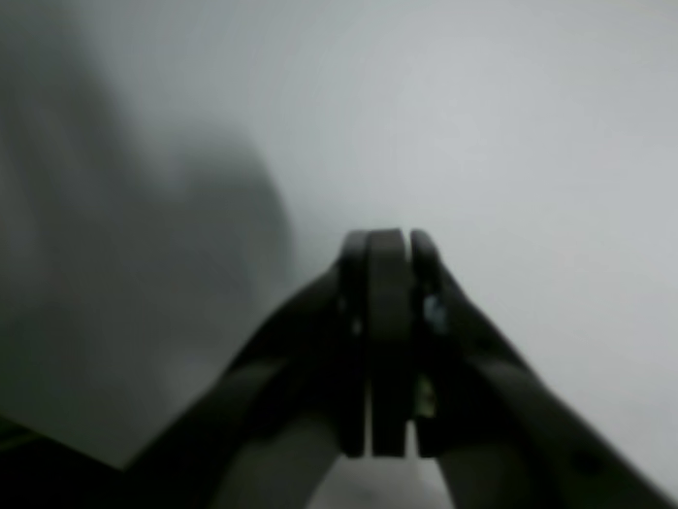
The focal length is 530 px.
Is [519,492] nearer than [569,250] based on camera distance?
Yes

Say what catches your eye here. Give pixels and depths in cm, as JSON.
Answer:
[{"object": "bare table", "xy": [624, 115], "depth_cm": 16.2}]

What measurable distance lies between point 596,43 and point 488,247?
0.244 ft

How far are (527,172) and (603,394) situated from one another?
0.249ft

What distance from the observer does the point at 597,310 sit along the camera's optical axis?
0.161 m

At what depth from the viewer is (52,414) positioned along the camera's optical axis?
25.5 cm

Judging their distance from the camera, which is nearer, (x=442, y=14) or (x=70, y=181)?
(x=442, y=14)

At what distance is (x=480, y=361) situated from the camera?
74 mm

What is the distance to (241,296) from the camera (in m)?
0.216

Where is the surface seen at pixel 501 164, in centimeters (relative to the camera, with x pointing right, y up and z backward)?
(5.6, 3.0, -17.7)

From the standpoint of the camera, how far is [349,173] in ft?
0.657

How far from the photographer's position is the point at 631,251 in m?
0.158

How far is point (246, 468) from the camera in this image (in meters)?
0.065

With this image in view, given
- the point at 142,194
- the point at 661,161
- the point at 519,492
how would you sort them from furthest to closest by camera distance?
the point at 142,194
the point at 661,161
the point at 519,492

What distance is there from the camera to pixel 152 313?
0.235 m

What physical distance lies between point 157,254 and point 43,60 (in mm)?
122

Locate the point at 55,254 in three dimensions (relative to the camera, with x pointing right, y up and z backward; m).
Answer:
(-0.133, 0.000, -0.262)

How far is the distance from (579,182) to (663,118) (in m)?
0.031
